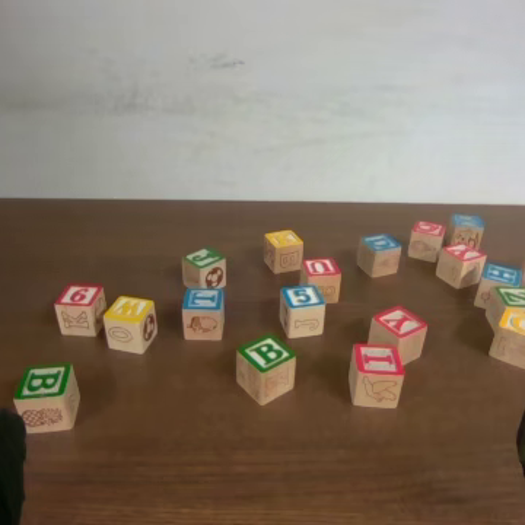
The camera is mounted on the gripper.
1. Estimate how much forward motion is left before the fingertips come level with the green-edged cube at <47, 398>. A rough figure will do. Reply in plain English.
The forward offset of the green-edged cube at <47, 398> from the gripper's fingertips along the tool axis is 15 centimeters.
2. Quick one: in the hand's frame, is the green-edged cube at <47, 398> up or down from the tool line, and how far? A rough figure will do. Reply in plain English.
The up/down move of the end effector in its own frame that lines it up with the green-edged cube at <47, 398> is 13 centimeters down.
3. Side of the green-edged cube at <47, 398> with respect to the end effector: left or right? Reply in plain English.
With respect to the fingers, the green-edged cube at <47, 398> is located on the left.
